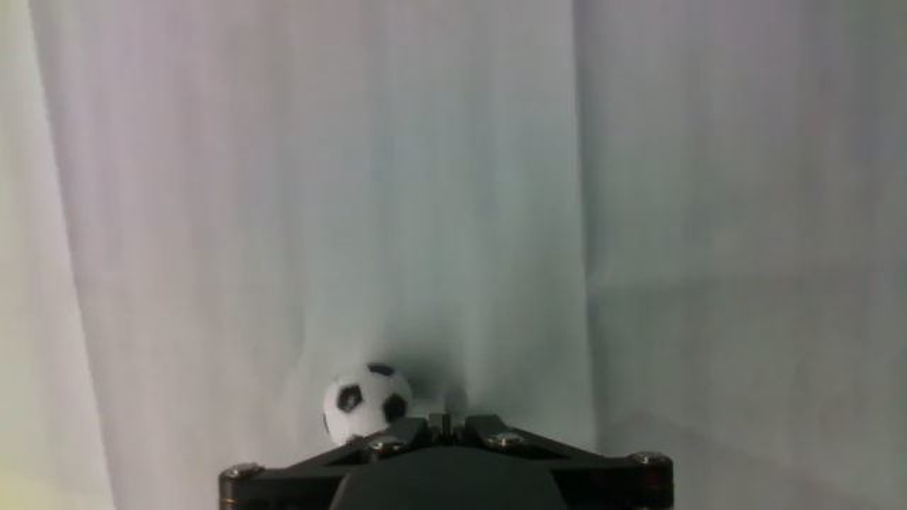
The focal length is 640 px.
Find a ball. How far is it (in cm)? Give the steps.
Position in the image: (370, 391)
Edges: (323, 420), (404, 379)
Apparent size = √((404 − 323)² + (420 − 379)²) = 91 px
Physical size ≈ 3.5 cm
Depth = focal length × physical size ÷ apparent size = 640 × 3.5 ÷ 91 = 24.6 cm
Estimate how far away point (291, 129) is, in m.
0.254
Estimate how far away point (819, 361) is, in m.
0.242
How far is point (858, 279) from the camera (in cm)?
23.6
